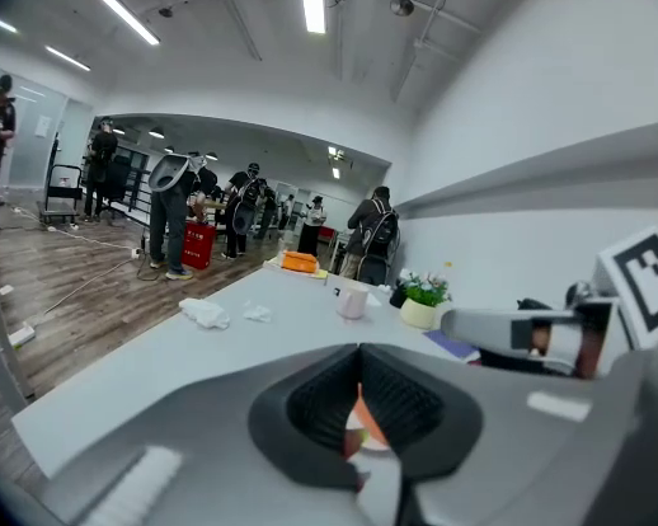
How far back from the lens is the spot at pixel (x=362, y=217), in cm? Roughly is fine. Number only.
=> 176
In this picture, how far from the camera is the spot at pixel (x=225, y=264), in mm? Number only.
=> 2568
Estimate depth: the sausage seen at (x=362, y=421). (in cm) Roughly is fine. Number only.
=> 22
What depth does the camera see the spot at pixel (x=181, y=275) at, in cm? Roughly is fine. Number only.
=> 181
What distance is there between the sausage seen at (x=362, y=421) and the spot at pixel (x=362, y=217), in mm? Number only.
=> 1698
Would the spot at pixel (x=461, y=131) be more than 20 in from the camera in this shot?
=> Yes
